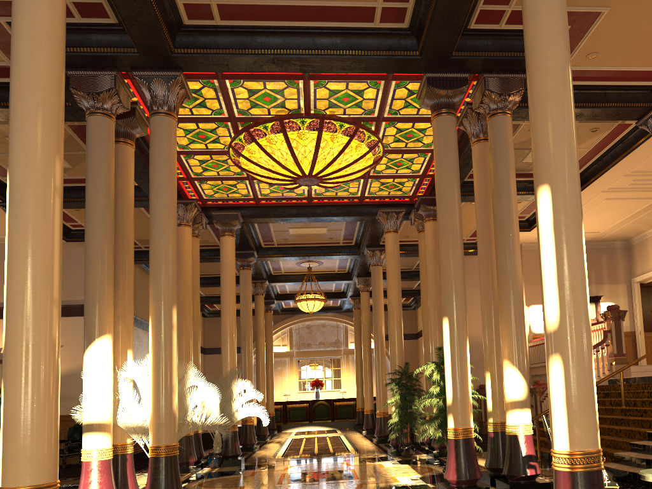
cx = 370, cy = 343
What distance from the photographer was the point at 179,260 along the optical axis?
39.6 ft

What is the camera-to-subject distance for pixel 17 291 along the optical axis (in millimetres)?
3790

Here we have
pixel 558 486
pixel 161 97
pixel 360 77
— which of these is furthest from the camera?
pixel 360 77

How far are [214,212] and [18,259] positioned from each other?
951 centimetres

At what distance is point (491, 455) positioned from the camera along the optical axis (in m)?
8.35

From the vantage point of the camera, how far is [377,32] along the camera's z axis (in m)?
7.26

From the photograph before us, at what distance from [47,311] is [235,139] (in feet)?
22.5

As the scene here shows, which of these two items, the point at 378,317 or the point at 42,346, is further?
the point at 378,317

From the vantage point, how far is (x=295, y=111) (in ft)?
30.2

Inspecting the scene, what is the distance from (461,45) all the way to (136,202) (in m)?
7.94

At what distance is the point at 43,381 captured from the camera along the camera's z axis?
3805 mm

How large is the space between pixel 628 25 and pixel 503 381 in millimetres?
5067

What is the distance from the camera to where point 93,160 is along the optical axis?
7.33 meters

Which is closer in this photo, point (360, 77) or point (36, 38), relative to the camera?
point (36, 38)

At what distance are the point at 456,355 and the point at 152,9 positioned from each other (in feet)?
18.3

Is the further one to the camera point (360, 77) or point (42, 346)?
point (360, 77)

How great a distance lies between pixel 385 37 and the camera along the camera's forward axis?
24.1 feet

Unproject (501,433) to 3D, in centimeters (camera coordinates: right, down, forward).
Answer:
(200, 137, 833)

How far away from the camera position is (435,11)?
21.5 feet

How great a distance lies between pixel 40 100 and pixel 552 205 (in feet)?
12.6

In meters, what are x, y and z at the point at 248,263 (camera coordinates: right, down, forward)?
(-3.65, -2.36, 16.47)

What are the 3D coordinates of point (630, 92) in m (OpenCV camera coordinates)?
(4.21, -4.10, 9.04)

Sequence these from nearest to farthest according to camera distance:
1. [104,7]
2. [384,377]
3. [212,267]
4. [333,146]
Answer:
1. [104,7]
2. [333,146]
3. [384,377]
4. [212,267]
